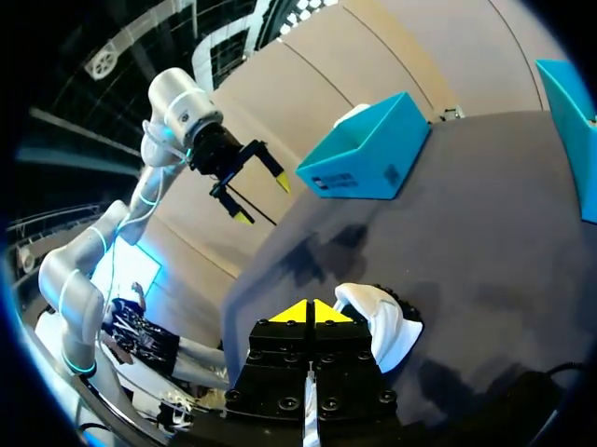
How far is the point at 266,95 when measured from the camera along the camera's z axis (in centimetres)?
150.8

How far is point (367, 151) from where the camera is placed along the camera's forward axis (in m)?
0.363

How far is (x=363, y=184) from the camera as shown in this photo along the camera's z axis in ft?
1.457

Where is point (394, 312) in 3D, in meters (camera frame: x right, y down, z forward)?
(0.087, 0.089, 0.183)

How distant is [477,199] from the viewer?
23.8 centimetres

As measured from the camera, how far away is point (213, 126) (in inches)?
10.75

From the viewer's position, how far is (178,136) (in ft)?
0.844

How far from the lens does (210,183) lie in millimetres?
1430

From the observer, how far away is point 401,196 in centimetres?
39.8

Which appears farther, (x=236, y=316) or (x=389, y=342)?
(x=236, y=316)

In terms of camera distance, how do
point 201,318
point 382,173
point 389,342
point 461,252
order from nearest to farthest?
point 389,342 → point 461,252 → point 382,173 → point 201,318

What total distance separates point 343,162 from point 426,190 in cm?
19.2

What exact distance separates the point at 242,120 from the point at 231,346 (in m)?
1.756

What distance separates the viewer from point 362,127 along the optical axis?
649 millimetres

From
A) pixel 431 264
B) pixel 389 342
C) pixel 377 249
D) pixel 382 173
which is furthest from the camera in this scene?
pixel 382 173

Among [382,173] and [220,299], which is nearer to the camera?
[382,173]

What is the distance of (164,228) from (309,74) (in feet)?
6.804

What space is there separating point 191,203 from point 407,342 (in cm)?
178.4

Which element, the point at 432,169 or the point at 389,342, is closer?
the point at 389,342

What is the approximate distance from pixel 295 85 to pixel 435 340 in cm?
204.6

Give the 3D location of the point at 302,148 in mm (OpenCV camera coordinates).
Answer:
(-91, -794, 1820)

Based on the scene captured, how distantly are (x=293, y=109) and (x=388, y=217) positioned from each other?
1703mm

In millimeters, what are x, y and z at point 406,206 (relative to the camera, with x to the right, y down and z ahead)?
(192, -47, 367)
